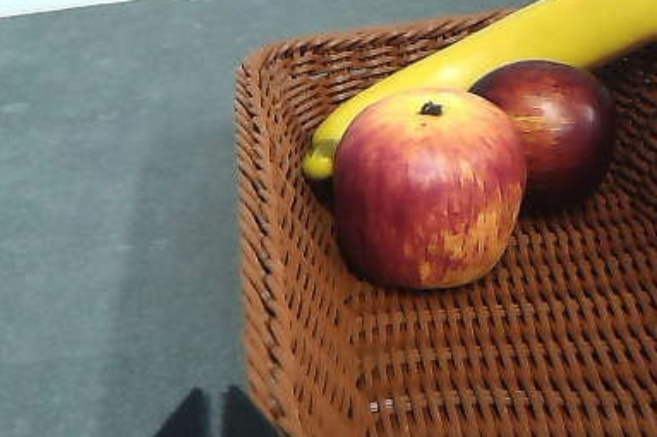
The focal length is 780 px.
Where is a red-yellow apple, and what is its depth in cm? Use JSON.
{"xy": [431, 175], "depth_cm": 26.6}
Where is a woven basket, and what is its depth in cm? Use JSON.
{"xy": [553, 410], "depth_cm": 24.9}
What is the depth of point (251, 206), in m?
0.28
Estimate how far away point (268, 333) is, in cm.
21.6
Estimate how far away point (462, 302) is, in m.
0.30
